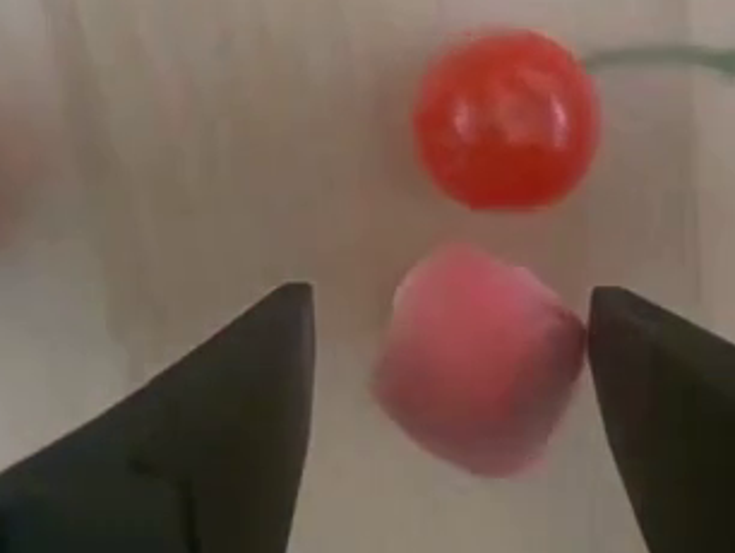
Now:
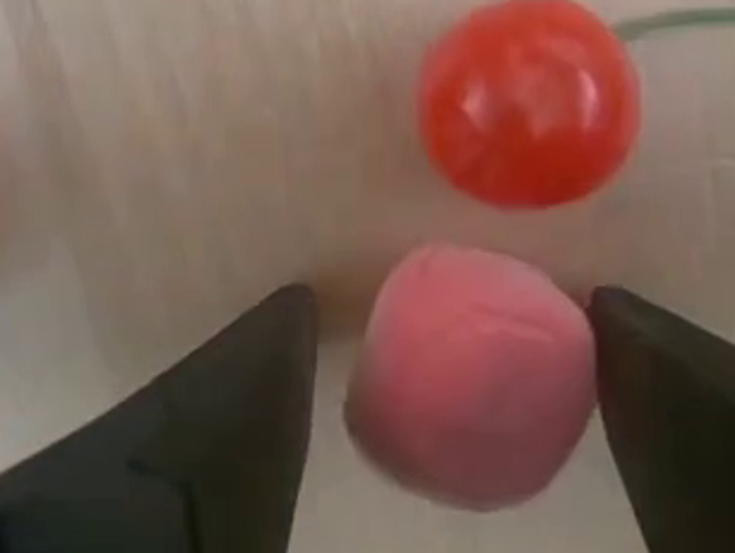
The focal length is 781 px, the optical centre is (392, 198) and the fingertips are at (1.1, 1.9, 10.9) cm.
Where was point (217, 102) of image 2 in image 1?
[231, 105]
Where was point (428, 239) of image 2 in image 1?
[421, 234]
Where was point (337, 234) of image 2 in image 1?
[335, 226]
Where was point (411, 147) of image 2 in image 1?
[405, 154]
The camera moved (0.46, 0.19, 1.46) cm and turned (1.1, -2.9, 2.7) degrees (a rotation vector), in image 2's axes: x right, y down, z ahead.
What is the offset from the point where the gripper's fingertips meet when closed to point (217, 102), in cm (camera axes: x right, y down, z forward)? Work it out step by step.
Same point in image 1: (231, 105)
Lens distortion: small
Corrected for the turn = (231, 105) rotated by (-1.1, 2.9, -2.7) degrees = (268, 128)
Shift in x = 268 − 217 = 51 px
Pixels from centre = 268 − 392 = -124 px
Depth = (focal length × move right − pixels from centre × move ahead) ÷ shift = (781 × 0.46 − (-124) × 1.46) ÷ 51 = (359.26 − (-181.04)) ÷ 51 = 540.3 ÷ 51 = 10.6 cm
Right of the camera = (x − centre x) × depth ÷ focal length = (217 − 392) × 10.6 ÷ 781 = -2.4 cm
Down from the camera = (y − centre y) × depth ÷ focal length = (102 − 198) × 10.6 ÷ 781 = -1.3 cm
From the fingertips = (right, down, depth) − fingertips = (-2.4, -1.3, 10.6) − (1.1, 1.9, 10.9) = (-3.5, -3.2, -0.3) cm
Between the fingers? no
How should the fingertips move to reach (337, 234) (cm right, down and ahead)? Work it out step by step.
Same point in image 1: (335, 226)
Lens distortion: small
Corrected for the turn = (335, 226) rotated by (-1.1, 2.9, -2.7) degrees = (376, 243)
Shift in x = 376 − 337 = 39 px
Pixels from centre = 376 − 392 = -16 px
Depth = (focal length × move right − pixels from centre × move ahead) ÷ shift = (781 × 0.46 − (-16) × 1.46) ÷ 39 = (359.26 − (-23.36)) ÷ 39 = 382.62 ÷ 39 = 9.8 cm
Right of the camera = (x − centre x) × depth ÷ focal length = (337 − 392) × 9.8 ÷ 781 = -0.7 cm
Down from the camera = (y − centre y) × depth ÷ focal length = (234 − 198) × 9.8 ÷ 781 = 0.5 cm
From the fingertips = (right, down, depth) − fingertips = (-0.7, 0.5, 9.8) − (1.1, 1.9, 10.9) = (-1.8, -1.4, -1.1) cm
Between the fingers? maybe
